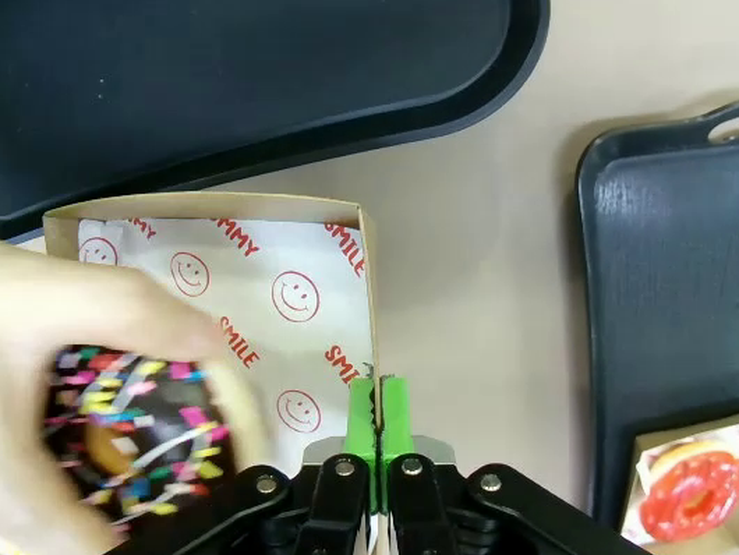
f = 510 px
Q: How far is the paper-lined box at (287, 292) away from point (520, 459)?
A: 26.3 cm
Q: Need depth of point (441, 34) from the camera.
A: 26.8 cm
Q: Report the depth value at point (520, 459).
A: 34.2 cm
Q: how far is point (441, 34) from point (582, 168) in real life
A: 11.1 cm
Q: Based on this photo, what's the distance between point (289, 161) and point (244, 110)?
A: 4.6 cm
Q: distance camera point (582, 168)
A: 25.2 cm
